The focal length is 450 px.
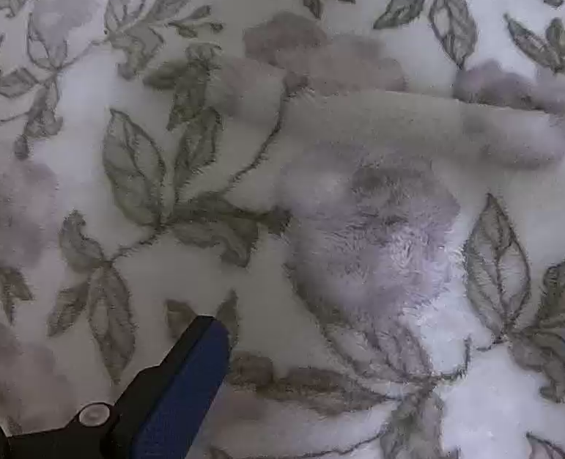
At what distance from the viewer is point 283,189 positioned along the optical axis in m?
0.164

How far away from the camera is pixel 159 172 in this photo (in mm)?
174

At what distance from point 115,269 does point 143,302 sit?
18mm

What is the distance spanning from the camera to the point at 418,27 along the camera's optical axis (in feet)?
0.558

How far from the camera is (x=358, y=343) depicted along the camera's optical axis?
5.92 inches

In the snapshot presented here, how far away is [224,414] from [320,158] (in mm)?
100

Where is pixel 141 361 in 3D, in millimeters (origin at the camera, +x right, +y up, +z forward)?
(-56, -49, 161)

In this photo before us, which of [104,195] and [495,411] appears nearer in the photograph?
[495,411]

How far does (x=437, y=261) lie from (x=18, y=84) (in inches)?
8.60

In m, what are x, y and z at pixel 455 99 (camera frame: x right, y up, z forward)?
(0.066, 0.051, 0.161)

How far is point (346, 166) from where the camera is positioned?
16.1 cm

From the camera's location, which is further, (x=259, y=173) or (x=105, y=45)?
(x=105, y=45)

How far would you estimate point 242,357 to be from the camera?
156 mm

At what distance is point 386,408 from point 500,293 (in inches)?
2.26

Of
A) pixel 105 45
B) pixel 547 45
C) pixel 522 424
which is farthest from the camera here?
pixel 105 45

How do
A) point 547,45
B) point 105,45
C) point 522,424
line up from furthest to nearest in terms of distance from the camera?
point 105,45
point 547,45
point 522,424

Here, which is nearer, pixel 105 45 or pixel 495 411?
pixel 495 411

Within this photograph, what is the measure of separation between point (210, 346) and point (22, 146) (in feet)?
0.487

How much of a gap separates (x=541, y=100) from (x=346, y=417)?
0.477 feet

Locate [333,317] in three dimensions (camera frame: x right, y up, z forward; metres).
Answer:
(0.017, -0.030, 0.154)

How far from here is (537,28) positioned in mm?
162

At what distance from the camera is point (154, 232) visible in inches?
6.67

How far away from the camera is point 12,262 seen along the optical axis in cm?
17.9
